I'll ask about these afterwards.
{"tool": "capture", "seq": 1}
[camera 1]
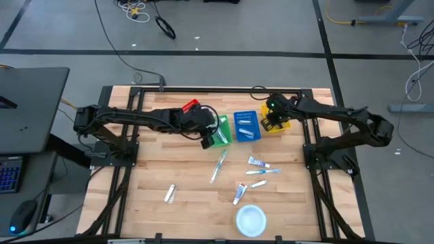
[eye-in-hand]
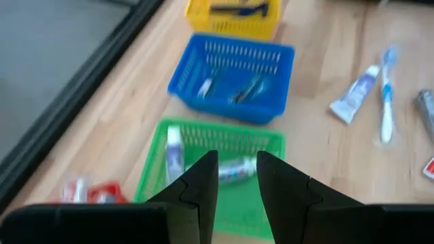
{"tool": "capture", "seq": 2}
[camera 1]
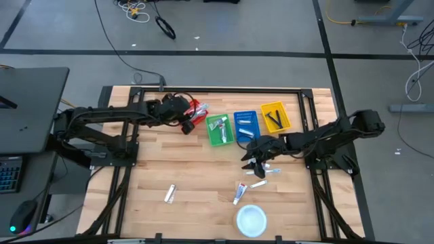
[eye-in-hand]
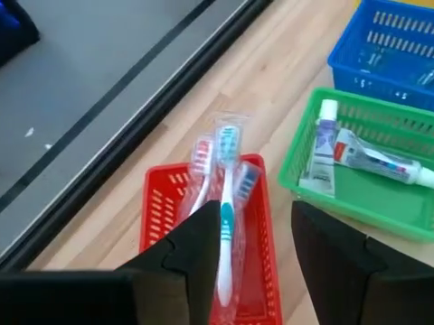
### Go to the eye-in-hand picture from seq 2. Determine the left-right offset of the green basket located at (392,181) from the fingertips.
right by 15.0 cm

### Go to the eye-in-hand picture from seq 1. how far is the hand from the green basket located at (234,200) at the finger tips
18.0 cm

